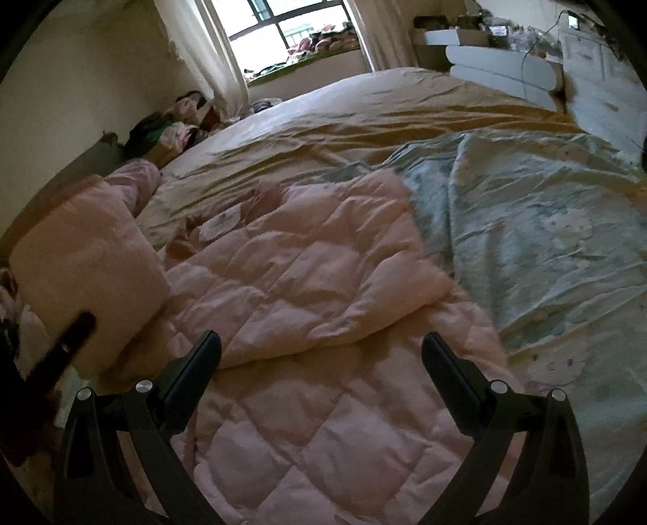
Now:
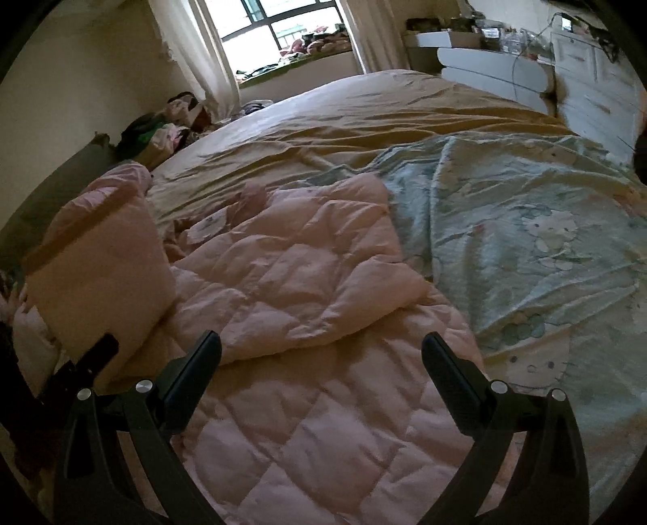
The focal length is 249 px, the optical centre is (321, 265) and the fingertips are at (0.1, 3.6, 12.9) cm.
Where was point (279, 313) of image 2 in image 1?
[300, 311]
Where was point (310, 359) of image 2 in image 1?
[333, 358]
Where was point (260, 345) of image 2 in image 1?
[280, 344]
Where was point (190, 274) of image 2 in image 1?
[202, 270]
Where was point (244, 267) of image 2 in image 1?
[262, 264]
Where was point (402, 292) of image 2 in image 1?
[426, 290]
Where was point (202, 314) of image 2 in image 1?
[218, 312]
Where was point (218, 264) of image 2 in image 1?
[233, 261]
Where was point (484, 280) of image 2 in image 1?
[505, 278]
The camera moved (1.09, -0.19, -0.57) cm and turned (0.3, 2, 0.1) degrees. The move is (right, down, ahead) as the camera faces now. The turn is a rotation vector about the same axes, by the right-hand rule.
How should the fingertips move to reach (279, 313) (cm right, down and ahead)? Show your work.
Same point in image 1: (300, 311)
Lens distortion: too large to triangulate
Estimated depth ≈ 20.3 cm
Right of the camera = (x − centre x) × depth ÷ focal length = (279 − 321) × 20.3 ÷ 249 = -3.4 cm
Down from the camera = (y − centre y) × depth ÷ focal length = (313 − 265) × 20.3 ÷ 249 = 3.9 cm
From the fingertips = (right, down, depth) − fingertips = (-3.4, 3.9, 20.3) − (0.1, 3.6, 12.9) = (-3.5, 0.3, 7.4) cm
If I closed now, would that point be between the fingertips? no
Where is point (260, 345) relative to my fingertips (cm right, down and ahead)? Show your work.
Same point in image 1: (280, 344)
Lens distortion: too large to triangulate
Estimated depth ≈ 18.8 cm
Right of the camera ≈ -4.9 cm
Down from the camera ≈ 6.4 cm
From the fingertips = (right, down, depth) − fingertips = (-4.9, 6.4, 18.8) − (0.1, 3.6, 12.9) = (-5.0, 2.8, 5.9) cm
If I closed now, would that point be between the fingertips? no
